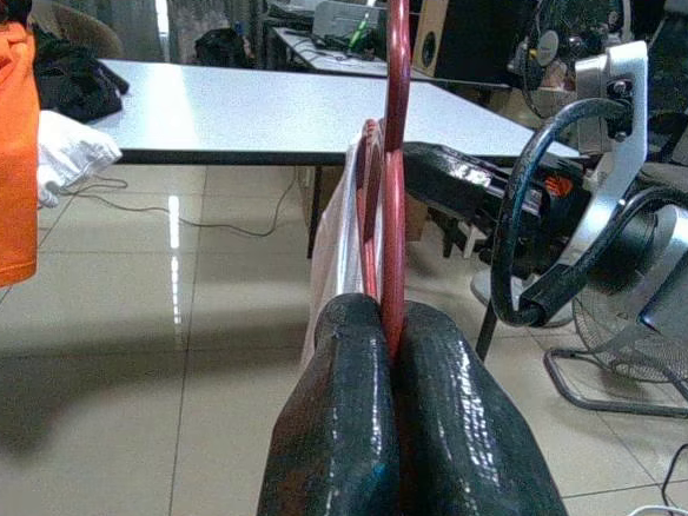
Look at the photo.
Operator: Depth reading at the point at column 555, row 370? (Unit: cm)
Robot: Depth: 134.6 cm.
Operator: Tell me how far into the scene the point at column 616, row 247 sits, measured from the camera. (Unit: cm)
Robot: 20.7 cm or so.
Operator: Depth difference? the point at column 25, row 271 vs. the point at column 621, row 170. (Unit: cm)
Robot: The gap is 43.1 cm.
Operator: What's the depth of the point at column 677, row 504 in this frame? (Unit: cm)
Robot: Looks like 104.5 cm.
